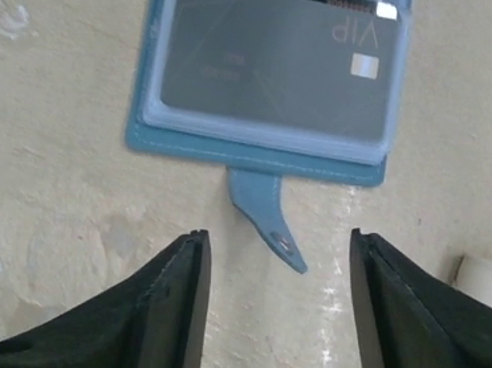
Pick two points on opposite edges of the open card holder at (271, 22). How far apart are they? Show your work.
Real span ≈ 10.0 cm
Opposite edges: (150, 0), (404, 48)
Span in the image = √((404 - 150)² + (48 - 0)²) = 258 px
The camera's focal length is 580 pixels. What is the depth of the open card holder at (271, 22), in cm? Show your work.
Distance = focal length · real span / span in the image = 580 · 10.0 / 258 = 22.5 cm
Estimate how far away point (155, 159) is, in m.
0.219
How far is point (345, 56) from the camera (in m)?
0.224
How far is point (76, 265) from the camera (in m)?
0.213
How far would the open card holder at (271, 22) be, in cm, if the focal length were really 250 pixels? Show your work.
Distance = focal length · real span / span in the image = 250 · 10.0 / 258 = 9.7 cm
